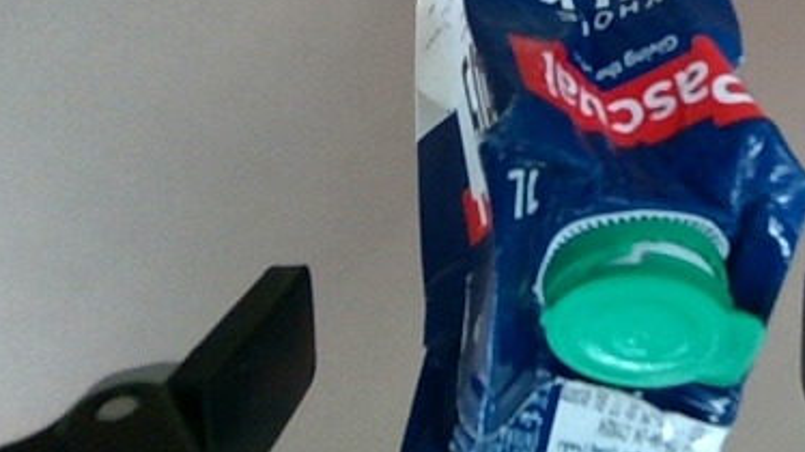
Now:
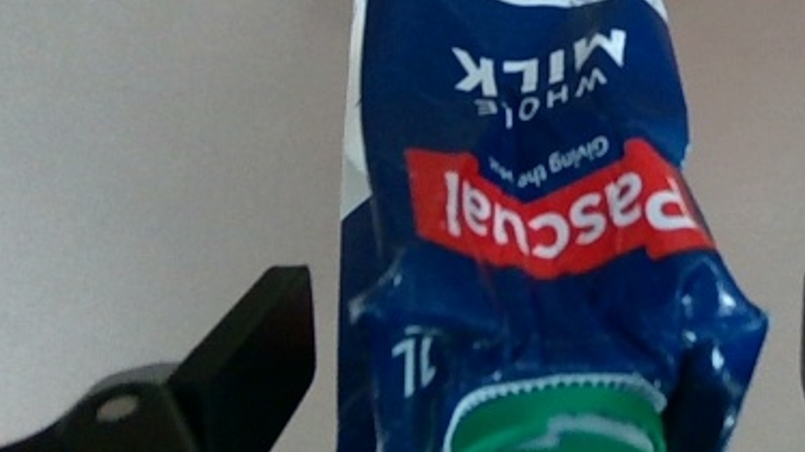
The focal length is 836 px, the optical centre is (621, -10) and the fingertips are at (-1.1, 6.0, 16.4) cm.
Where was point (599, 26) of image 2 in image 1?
out of view
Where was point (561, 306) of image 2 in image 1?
[639, 166]
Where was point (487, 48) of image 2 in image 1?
out of view
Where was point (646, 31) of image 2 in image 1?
out of view
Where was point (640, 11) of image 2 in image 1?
out of view
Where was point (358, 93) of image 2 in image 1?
[451, 8]
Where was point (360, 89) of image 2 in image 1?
out of view
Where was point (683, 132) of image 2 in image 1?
[737, 43]
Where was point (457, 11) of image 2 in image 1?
out of view
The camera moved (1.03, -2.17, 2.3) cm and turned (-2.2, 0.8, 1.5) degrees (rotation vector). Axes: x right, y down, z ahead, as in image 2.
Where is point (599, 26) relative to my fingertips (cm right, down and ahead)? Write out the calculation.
Same point in image 1: out of view, so can't triangulate
Depth by eye ≈ 16.4 cm
Right of the camera = (x - centre x) · depth / focal length = (599 - 621) · 16.4 / 836 = -0.4 cm
Down from the camera = (y - centre y) · depth / focal length = (26 - (-10)) · 16.4 / 836 = 0.7 cm
Offset = (right, down, depth) - fingertips = (-0.4, 0.7, 16.4) - (-1.1, 6.0, 16.4) = (0.7, -5.3, 0.0) cm
Between the fingers? no
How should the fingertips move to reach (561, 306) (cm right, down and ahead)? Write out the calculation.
Same point in image 1: (639, 166)
Lens distortion: small
Corrected for the turn = (639, 166) rotated by (2.2, -0.8, -1.5) degrees = (631, 132)
Disparity in y = 132 - 306 = -174 px
Pixels from centre = 132 - (-10) = 142 px
Depth = (focal length · move down - pixels from centre · move ahead) / disparity = (836 · (-2.17) - 142 · 2.3) / (-174) = (-1814.12 - 326.6) / (-174) = -2140.72 / (-174) = 12.3 cm
Right of the camera = (x - centre x) · depth / focal length = (561 - 621) · 12.3 / 836 = -0.9 cm
Down from the camera = (y - centre y) · depth / focal length = (306 - (-10)) · 12.3 / 836 = 4.6 cm
Offset = (right, down, depth) - fingertips = (-0.9, 4.6, 12.3) - (-1.1, 6.0, 16.4) = (0.2, -1.4, -4.1) cm
Between the fingers? maybe
